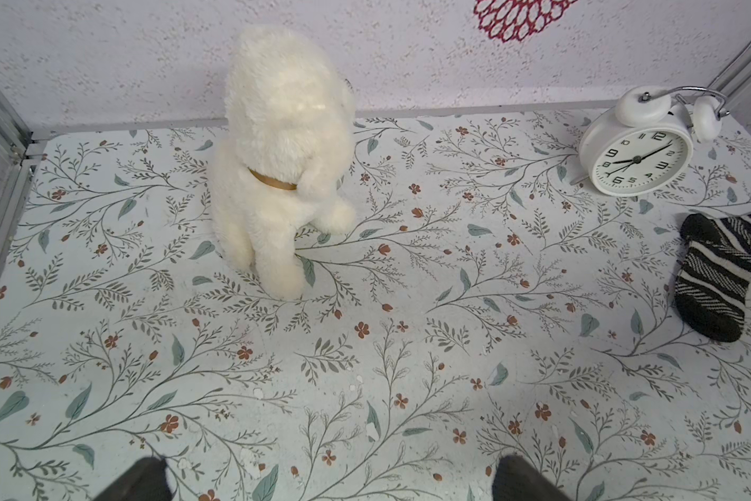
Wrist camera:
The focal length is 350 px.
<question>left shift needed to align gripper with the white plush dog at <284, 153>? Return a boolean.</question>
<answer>true</answer>
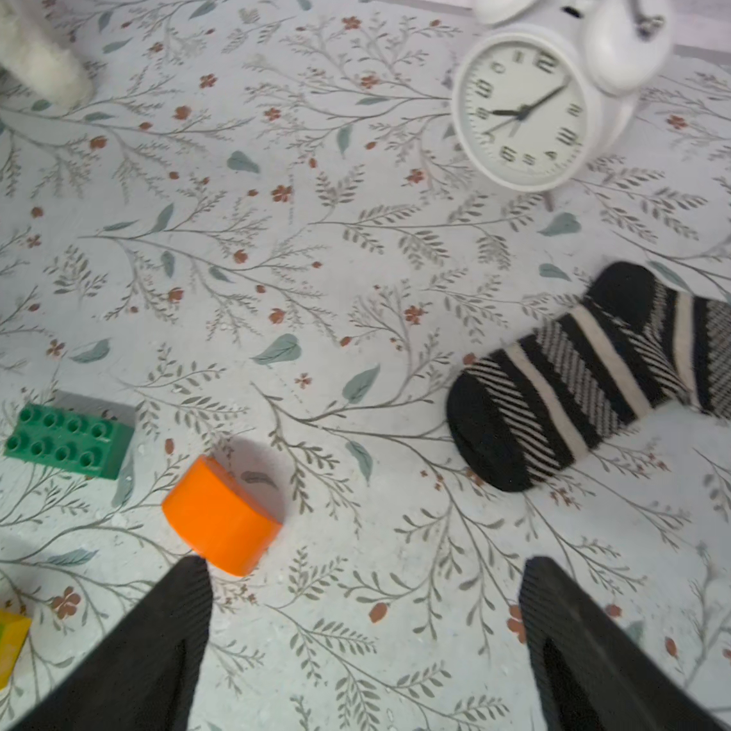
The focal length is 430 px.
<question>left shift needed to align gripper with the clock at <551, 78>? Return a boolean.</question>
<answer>false</answer>
